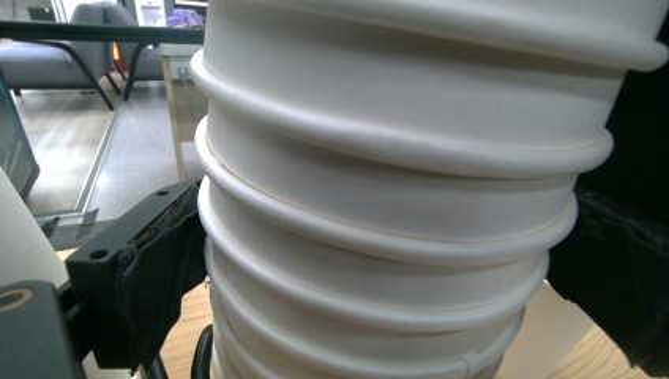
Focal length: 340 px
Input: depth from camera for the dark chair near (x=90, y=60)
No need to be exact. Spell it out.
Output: two hundred seventy-one centimetres
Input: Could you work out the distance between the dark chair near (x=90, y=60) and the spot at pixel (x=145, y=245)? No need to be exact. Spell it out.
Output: three hundred forty-two centimetres
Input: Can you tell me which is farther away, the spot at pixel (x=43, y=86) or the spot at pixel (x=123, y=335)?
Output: the spot at pixel (x=43, y=86)
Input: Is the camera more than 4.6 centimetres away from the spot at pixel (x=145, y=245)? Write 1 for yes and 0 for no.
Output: 1
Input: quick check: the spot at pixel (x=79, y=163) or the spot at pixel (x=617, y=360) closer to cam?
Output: the spot at pixel (x=617, y=360)
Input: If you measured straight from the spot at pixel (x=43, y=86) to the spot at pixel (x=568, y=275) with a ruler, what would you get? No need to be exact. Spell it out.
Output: three hundred forty-two centimetres
